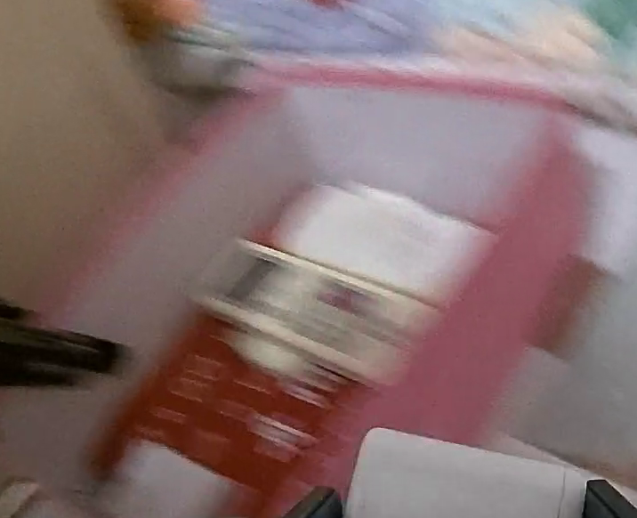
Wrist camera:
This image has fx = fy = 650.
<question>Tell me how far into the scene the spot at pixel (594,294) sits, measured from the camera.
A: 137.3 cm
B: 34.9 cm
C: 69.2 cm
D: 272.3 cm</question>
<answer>B</answer>
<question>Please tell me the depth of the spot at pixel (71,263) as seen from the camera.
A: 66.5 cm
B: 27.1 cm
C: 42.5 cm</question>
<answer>C</answer>
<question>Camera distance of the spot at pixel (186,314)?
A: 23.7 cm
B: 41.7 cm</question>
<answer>B</answer>
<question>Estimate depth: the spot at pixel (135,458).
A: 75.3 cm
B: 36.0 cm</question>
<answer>B</answer>
